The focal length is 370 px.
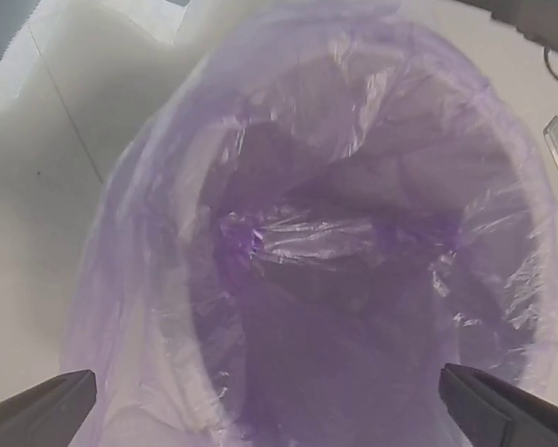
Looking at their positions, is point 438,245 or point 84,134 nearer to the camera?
point 438,245

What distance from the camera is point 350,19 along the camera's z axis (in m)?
0.156

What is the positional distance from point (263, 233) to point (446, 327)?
5.37 inches

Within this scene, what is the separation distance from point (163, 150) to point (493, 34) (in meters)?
0.806

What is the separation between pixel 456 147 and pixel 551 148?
0.670 m

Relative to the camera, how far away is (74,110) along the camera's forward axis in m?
0.328

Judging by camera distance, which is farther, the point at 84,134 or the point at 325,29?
the point at 84,134

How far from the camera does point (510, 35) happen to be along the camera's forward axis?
26.98 inches

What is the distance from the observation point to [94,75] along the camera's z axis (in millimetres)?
340

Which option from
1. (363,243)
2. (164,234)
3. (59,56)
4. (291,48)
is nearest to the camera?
(164,234)

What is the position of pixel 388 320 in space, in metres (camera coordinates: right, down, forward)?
(0.069, 0.062, 0.231)

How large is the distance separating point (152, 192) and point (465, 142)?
6.89 inches

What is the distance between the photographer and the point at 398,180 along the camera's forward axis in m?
0.238

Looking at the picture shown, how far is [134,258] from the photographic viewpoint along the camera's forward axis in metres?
0.114

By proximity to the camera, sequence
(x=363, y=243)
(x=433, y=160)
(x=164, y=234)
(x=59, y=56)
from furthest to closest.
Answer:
1. (x=59, y=56)
2. (x=363, y=243)
3. (x=433, y=160)
4. (x=164, y=234)

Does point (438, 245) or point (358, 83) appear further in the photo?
point (438, 245)

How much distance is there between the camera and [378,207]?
257mm

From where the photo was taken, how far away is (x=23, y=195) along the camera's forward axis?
0.301m

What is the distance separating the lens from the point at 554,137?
685 millimetres

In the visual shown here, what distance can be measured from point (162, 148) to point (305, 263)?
0.550 ft

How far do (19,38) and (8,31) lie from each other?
0.218 ft

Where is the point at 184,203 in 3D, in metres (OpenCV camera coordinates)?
(-0.031, -0.006, 0.118)

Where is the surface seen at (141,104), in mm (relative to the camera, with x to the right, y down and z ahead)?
(-142, -121, 358)
